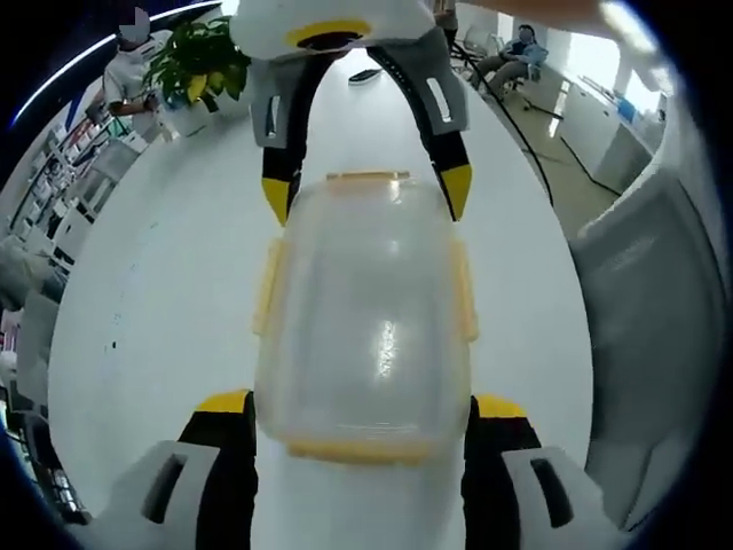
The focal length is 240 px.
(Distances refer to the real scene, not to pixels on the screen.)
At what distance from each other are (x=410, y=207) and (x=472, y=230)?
0.303 feet

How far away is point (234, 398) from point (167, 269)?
266mm

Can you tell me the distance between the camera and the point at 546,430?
132mm

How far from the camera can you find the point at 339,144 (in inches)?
12.29

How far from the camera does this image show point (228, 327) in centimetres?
20.3

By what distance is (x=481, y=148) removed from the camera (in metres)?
0.289

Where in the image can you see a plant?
(201,63)

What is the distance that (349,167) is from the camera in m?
0.283

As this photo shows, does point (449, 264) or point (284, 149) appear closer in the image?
point (284, 149)

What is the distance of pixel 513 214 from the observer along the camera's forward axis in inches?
9.02

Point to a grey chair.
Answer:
(647, 298)

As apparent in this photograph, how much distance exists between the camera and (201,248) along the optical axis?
0.253 metres

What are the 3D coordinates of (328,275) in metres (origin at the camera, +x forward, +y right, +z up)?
(0.164, -0.024, 0.005)

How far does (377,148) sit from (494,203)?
0.173m

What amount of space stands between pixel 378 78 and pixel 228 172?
466 millimetres

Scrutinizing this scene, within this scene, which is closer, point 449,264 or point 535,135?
point 449,264

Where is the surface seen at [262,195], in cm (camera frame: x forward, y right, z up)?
(27.9, -12.9, 11.3)

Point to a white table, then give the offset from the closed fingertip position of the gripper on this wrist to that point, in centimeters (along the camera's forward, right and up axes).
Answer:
(172,287), offset (10.9, -23.4, 4.6)

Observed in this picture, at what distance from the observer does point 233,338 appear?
0.198 metres

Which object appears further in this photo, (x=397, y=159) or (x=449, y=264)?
(x=397, y=159)
